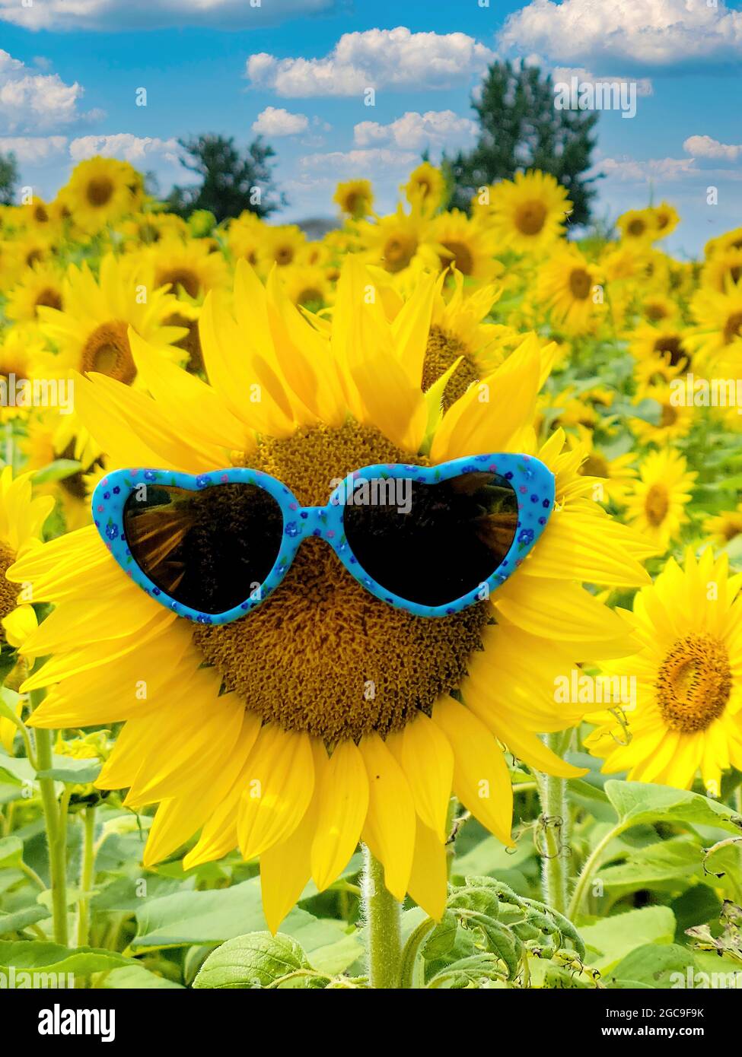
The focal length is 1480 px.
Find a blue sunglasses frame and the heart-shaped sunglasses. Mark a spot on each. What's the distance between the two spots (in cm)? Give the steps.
Blue sunglasses frame: pixel (330, 522), depth ~ 44.0 cm
Heart-shaped sunglasses: pixel (359, 523), depth ~ 44.1 cm
Difference in the image plane ~ 0.9 cm
Depth difference = 44.1 - 44.0 = 0.1 cm
Straight-line distance = sqrt(difference in the image plane**2 + depth difference**2) = sqrt(0.9**2 + 0.1**2) = 0.9 cm
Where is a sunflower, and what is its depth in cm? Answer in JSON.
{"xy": [308, 696], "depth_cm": 45.2}
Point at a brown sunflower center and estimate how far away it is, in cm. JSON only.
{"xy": [335, 618], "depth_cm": 45.1}
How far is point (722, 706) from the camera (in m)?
0.590
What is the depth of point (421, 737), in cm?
45.3
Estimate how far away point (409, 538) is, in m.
0.448
